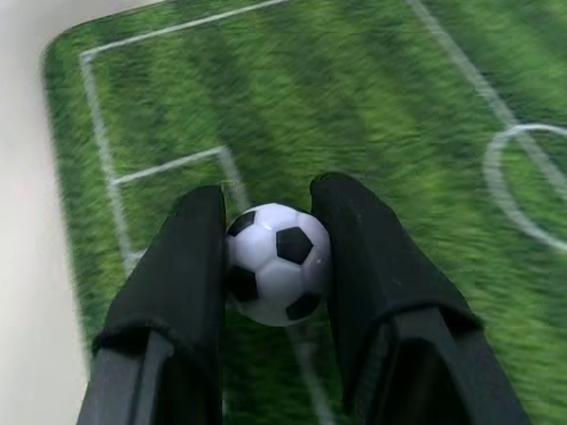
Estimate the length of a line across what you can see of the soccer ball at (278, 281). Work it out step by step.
True span ≈ 2.2 cm
Edge pixels: (278, 204), (278, 325)
Span in the image = 325 - 204 = 121 px
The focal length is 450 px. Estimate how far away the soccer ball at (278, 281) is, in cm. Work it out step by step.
Distance from the camera = focal length · true span / span in the image = 450 · 2.2 / 121 = 8.2 cm
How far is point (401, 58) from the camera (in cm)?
13.9
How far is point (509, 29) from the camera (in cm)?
14.3
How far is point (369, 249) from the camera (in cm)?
6.8
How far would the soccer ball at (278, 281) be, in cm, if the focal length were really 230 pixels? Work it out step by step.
Distance from the camera = focal length · true span / span in the image = 230 · 2.2 / 121 = 4.2 cm
